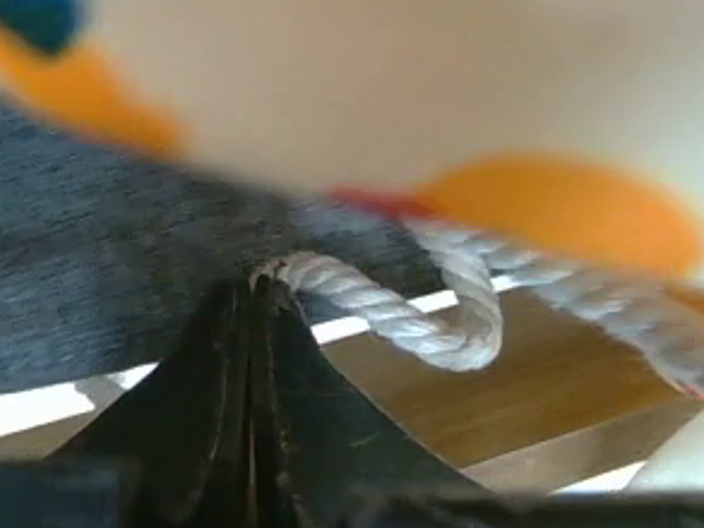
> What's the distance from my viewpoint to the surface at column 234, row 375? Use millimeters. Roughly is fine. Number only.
103
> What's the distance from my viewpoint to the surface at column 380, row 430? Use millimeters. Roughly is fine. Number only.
90
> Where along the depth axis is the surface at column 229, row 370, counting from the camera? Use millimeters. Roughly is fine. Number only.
103
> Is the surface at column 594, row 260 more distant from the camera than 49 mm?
Yep.
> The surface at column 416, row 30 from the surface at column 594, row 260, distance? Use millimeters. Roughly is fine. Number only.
37
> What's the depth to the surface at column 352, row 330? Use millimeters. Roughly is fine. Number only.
152
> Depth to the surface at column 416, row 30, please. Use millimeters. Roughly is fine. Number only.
112
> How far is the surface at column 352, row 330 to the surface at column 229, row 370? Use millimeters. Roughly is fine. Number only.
50
